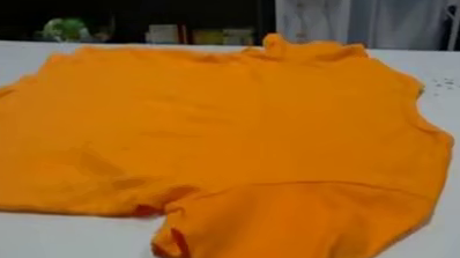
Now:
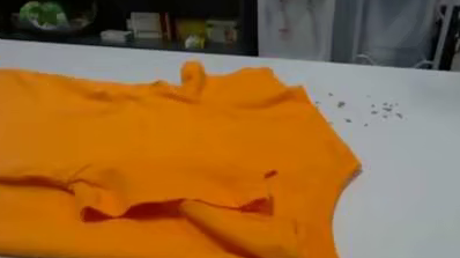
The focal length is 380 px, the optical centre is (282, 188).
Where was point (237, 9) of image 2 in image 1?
[255, 17]
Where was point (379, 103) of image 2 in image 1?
[438, 78]
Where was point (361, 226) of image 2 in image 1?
out of view
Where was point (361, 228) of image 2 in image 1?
out of view
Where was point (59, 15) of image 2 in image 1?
[82, 30]
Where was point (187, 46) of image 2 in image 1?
hidden
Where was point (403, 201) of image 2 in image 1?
out of view
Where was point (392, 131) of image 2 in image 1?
[459, 98]
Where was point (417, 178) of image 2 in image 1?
out of view
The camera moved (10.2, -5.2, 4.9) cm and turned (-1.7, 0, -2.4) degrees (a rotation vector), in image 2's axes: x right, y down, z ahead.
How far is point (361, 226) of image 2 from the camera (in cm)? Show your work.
Same point in image 1: out of view, so can't triangulate
Depth ≈ 28.5 cm
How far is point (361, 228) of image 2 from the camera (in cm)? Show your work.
Same point in image 1: out of view, so can't triangulate
Depth ≈ 28.2 cm
